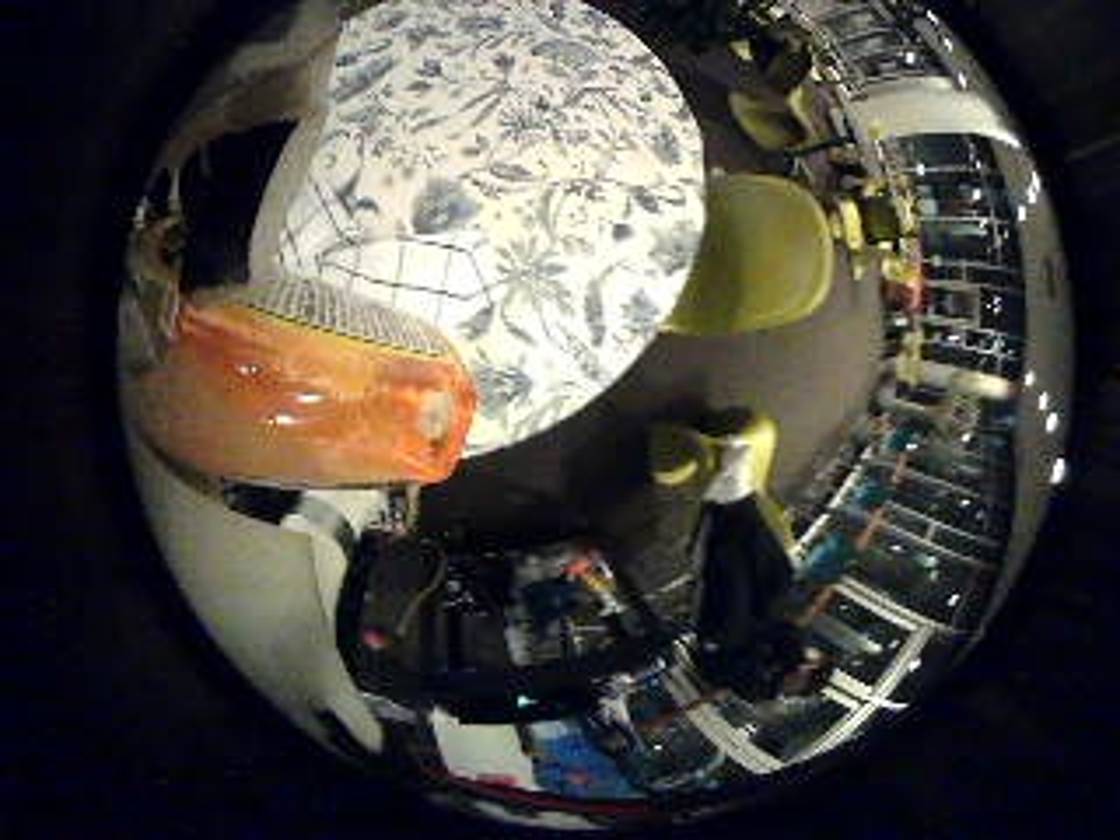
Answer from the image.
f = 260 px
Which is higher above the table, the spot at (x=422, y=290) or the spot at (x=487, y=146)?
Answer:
The spot at (x=422, y=290).
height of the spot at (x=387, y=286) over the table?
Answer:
Approximately 23 millimeters.
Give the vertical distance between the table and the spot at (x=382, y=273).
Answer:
Approximately 22 millimeters.
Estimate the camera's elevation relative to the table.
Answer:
Approximately 350 millimeters.
